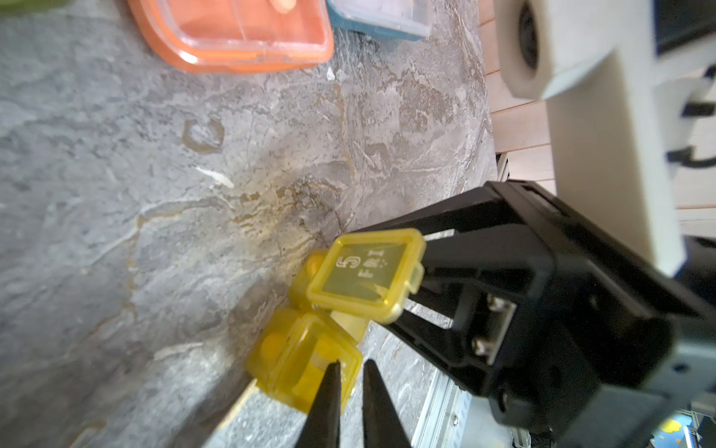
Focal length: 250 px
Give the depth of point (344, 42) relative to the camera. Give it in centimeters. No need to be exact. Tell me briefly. Its depth is about 14 cm.
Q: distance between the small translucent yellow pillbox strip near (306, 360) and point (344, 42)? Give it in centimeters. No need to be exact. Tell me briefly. Just about 15 cm.
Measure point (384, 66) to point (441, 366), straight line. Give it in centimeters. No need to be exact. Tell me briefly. Around 17 cm, point to point.
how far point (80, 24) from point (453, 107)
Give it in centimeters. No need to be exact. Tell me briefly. Looks like 28 cm.
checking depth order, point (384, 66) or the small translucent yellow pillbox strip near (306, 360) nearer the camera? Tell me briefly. The small translucent yellow pillbox strip near (306, 360), I think.
